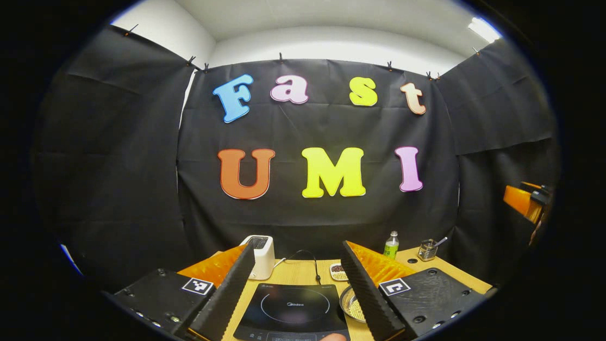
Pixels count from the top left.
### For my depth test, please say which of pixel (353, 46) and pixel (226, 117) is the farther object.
pixel (353, 46)

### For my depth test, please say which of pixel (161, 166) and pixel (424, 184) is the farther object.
pixel (424, 184)

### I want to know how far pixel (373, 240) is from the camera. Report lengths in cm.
approx. 83.6 centimeters

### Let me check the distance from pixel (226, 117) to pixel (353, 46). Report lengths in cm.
approx. 126.4 centimeters

